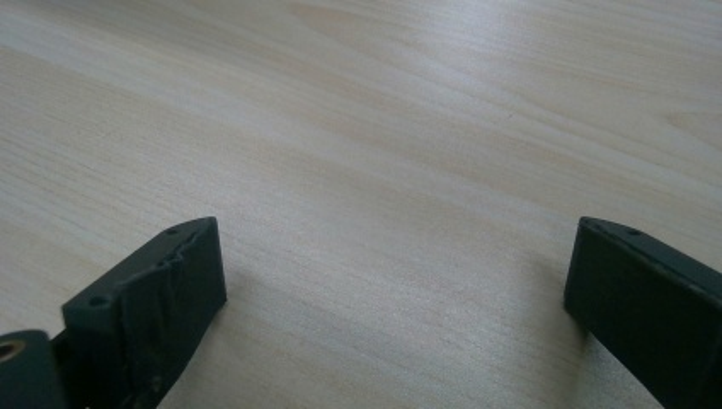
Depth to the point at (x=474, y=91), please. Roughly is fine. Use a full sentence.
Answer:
The distance from the camera to the point at (x=474, y=91) comes out to 14 cm.
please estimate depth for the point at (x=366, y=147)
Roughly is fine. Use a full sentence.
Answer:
The distance between the lens and the point at (x=366, y=147) is 12 cm.
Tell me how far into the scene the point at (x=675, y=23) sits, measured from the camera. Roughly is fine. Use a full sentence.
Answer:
From the lens, the point at (x=675, y=23) is about 15 cm away.
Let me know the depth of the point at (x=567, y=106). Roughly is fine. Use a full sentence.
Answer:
The point at (x=567, y=106) sits 13 cm from the camera.
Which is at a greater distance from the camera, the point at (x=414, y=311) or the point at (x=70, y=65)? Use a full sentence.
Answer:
Of the point at (x=414, y=311) and the point at (x=70, y=65), the more remote from the camera is the point at (x=70, y=65).
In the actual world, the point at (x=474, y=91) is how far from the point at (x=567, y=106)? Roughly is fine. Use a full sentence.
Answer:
The vector from the point at (x=474, y=91) to the point at (x=567, y=106) has a length of 3 cm.
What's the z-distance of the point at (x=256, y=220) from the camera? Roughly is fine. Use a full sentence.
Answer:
The distance from the camera to the point at (x=256, y=220) comes out to 11 cm.
